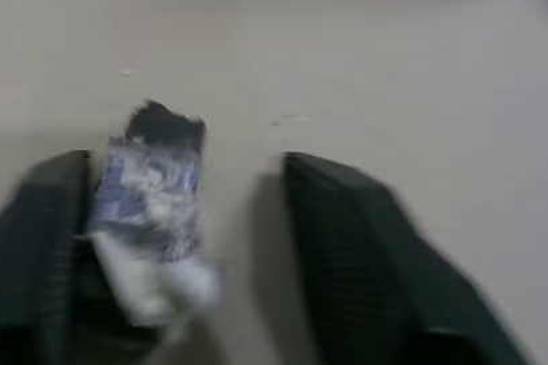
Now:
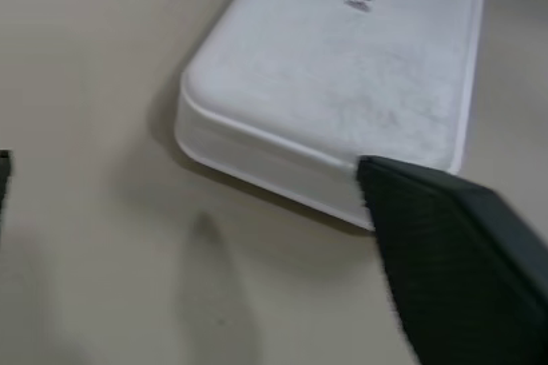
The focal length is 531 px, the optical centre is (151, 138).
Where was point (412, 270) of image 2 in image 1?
on the gripper
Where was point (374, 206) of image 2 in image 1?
on the gripper
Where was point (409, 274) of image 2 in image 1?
on the gripper
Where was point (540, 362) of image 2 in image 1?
on the gripper
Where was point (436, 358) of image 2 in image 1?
on the gripper
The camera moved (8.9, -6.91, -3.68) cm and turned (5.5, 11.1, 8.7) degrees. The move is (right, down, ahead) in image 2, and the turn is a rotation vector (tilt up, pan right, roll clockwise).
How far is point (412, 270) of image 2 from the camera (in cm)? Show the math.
Match in image 1: it moves with the camera, so can't triangulate
Estimated depth ≈ 8.1 cm
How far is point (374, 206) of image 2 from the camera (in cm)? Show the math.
Match in image 1: it moves with the camera, so can't triangulate
Estimated depth ≈ 9.6 cm
